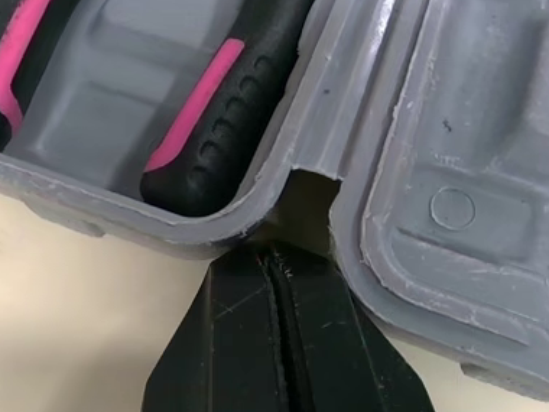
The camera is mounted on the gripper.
Find the distance between the pliers at (226, 45) and the camera. Report lengths in millimeters. Roughly is fine. Just the number.
Answer: 98
Pixel (200, 252) and the tool case at (528, 88): which of them is farther from the lens?
Answer: tool case at (528, 88)
Given pixel (476, 68) and pixel (359, 249), return the one farther from the camera.
Answer: pixel (476, 68)
Under 200 millimeters from the camera, pixel (106, 317)? True or false?
Answer: true
